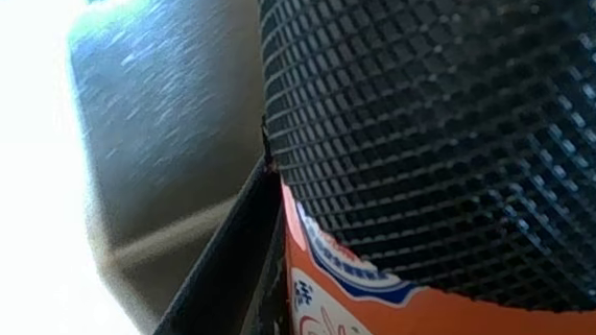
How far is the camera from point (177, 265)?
1.839 feet

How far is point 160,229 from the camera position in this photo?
0.56m

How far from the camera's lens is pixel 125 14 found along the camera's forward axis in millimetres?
451

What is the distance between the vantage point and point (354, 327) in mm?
78

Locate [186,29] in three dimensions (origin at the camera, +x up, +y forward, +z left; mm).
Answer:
(94, 477, 74)

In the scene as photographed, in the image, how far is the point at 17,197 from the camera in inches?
23.84

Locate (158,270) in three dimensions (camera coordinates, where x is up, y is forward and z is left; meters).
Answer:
(-0.083, 0.557, 0.109)

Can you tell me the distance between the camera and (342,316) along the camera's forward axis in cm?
7.8

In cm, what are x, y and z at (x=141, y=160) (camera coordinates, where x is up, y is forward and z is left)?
(0.5, 51.9, 11.3)

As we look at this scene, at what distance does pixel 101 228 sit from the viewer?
0.54m

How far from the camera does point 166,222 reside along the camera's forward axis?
0.56 metres

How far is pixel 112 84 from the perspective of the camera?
0.47 metres
